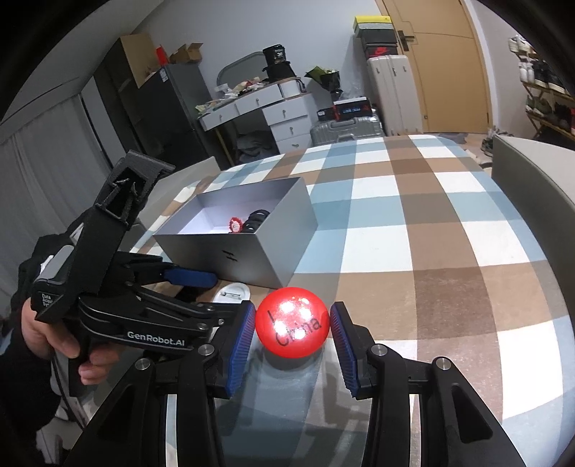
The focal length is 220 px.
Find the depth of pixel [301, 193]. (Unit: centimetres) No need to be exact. About 22 cm.
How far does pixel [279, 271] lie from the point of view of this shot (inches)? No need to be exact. Maybe 7 in.
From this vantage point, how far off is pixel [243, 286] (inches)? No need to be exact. It's 8 in away.
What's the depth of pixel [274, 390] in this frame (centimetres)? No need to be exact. Depth: 13 cm.
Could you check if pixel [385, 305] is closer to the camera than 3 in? no
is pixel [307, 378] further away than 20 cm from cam no
